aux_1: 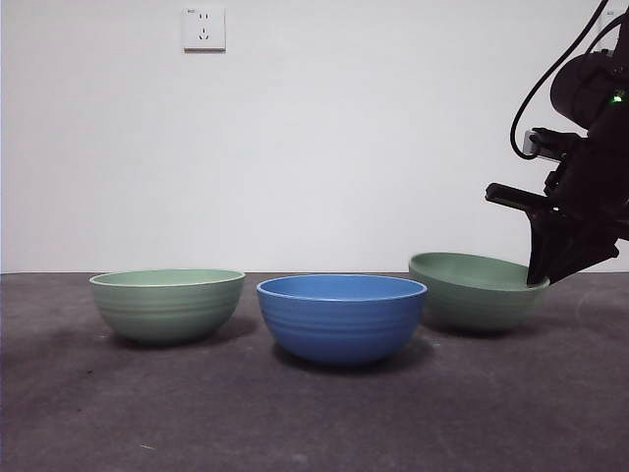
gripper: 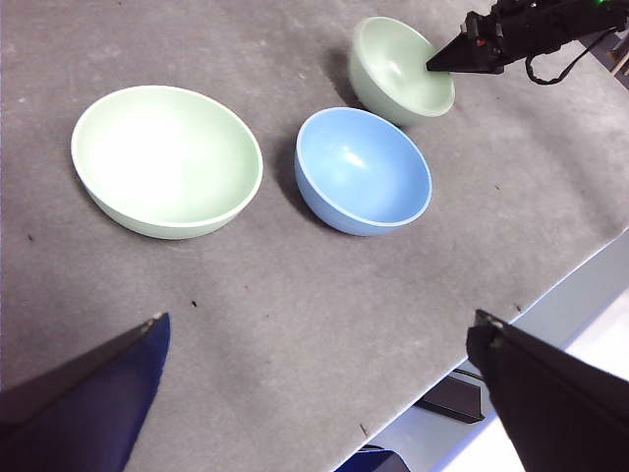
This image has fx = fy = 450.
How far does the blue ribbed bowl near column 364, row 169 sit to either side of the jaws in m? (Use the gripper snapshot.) Right 0.045 metres.
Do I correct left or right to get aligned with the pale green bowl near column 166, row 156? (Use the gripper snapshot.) Left.
